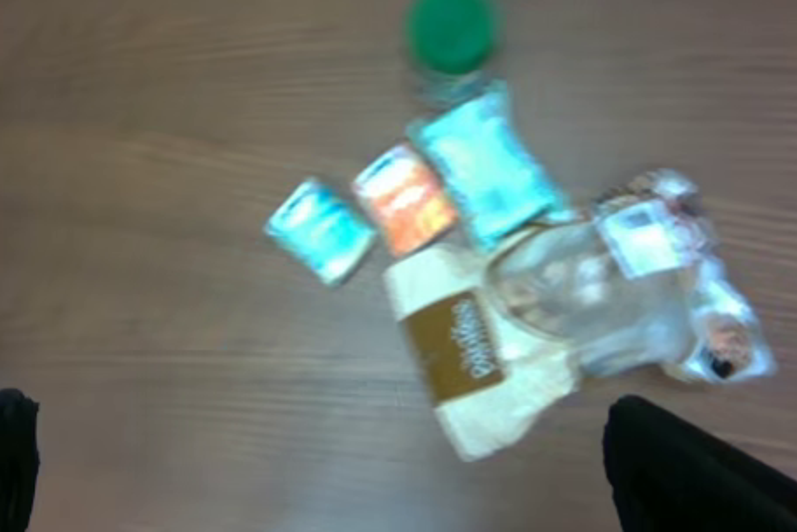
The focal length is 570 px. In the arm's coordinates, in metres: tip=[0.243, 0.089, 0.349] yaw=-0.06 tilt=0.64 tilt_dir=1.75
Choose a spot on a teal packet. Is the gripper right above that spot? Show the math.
Teal packet: at (317, 228)
Spot straight below the gripper: (417, 348)
Offset right in the picture ≈ -0.075 m
Offset up in the picture ≈ 0.092 m
Picture right, in the arm's axes = (cos(yaw), sin(yaw)) = (cos(-0.06), sin(-0.06)) = (0.998, -0.060)
Picture up, in the arm's axes = (-sin(yaw), cos(yaw)) = (0.060, 0.998)
Move = offset right × picture right + offset up × picture up = -0.075 × (0.998, -0.060) + 0.092 × (0.060, 0.998) = (-0.069, 0.096) m
Goal = tip + move = (0.243, 0.089) + (-0.069, 0.096) = (0.174, 0.185) m
Length of the move = √((-0.069)² + 0.096²) = 0.118 m
Lined up (within 0.02 m)? 0.118 ≥ 0.02, so no
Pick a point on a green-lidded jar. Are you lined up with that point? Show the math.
Green-lidded jar: at (453, 21)
Spot straight below the gripper: (417, 348)
Offset right in the picture ≈ 0.033 m
Offset up in the picture ≈ 0.227 m
Picture right, in the arm's axes = (cos(yaw), sin(yaw)) = (cos(-0.06), sin(-0.06)) = (0.998, -0.060)
Picture up, in the arm's axes = (-sin(yaw), cos(yaw)) = (0.060, 0.998)
Move = offset right × picture right + offset up × picture up = 0.033 × (0.998, -0.060) + 0.227 × (0.060, 0.998) = (0.047, 0.225) m
Goal = tip + move = (0.243, 0.089) + (0.047, 0.225) = (0.290, 0.314) m
Length of the move = √(0.047² + 0.225²) = 0.230 m
Lined up (within 0.02 m)? 0.230 ≥ 0.02, so no
